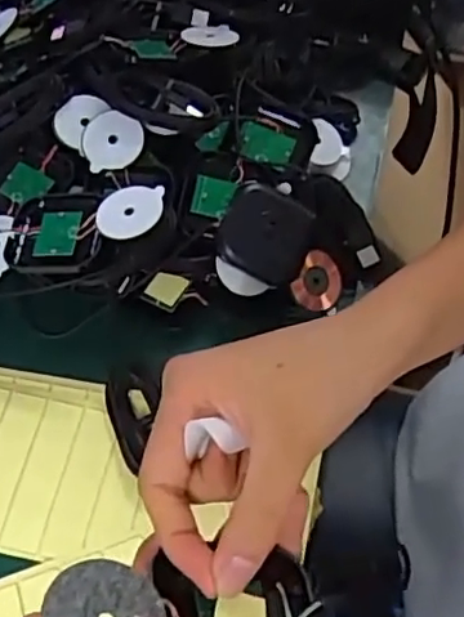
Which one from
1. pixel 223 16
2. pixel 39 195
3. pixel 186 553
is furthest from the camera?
pixel 223 16

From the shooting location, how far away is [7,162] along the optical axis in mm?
501

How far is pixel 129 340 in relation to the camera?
1.565 ft

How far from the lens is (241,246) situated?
1.565 feet

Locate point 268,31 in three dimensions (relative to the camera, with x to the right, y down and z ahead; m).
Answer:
(0.027, -0.211, 0.557)

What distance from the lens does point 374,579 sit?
0.510 meters

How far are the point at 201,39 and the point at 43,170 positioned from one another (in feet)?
0.481

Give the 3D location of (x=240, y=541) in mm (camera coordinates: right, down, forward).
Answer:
(2, 79, 258)

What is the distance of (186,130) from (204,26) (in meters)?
0.100

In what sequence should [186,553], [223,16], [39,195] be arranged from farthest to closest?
[223,16] → [39,195] → [186,553]

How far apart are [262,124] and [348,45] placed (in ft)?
0.437

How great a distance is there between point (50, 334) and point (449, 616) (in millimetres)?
299

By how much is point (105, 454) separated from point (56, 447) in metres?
0.030

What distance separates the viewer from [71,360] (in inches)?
18.91

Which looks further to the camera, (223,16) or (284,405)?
(223,16)

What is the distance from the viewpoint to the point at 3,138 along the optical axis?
1.638ft

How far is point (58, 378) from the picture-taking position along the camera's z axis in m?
0.474

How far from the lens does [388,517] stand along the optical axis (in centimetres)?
54.5

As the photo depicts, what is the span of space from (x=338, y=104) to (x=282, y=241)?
0.152 meters

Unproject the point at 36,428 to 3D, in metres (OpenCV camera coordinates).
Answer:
(-0.119, 0.072, 0.455)

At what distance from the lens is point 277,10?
21.87 inches
